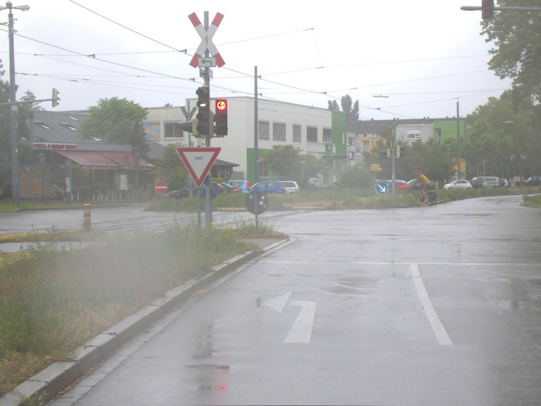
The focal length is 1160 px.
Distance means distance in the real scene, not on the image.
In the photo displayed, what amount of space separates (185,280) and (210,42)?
11.2m

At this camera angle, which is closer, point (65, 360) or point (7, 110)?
point (65, 360)

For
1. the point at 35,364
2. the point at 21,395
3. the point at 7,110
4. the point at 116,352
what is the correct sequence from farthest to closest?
the point at 7,110 → the point at 116,352 → the point at 35,364 → the point at 21,395

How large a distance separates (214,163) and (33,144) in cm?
5167

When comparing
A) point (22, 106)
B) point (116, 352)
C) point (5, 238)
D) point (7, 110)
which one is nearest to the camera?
point (116, 352)

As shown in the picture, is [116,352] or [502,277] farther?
[502,277]

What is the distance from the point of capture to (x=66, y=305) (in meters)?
11.9

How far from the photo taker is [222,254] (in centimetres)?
2076

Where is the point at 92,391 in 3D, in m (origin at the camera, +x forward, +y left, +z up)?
(8.58, 1.32, -1.38)

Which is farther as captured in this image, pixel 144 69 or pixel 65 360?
pixel 144 69

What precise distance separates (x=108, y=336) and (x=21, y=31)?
52772 millimetres

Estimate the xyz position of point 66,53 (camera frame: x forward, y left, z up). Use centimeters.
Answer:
(2586, 454, 330)

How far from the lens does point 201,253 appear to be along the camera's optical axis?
56.9 ft

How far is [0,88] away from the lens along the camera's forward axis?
2691 inches

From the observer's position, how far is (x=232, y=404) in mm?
21200

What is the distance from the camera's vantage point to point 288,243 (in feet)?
86.0

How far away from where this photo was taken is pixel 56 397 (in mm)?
7882

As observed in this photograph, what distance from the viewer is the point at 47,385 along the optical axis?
7.96 meters

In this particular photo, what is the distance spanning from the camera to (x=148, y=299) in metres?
13.2

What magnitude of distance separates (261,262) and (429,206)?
34.7 m

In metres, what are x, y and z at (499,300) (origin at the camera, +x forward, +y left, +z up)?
(15.30, -3.03, -1.28)

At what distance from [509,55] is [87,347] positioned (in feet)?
210

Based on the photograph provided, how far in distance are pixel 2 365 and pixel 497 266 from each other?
14324 millimetres
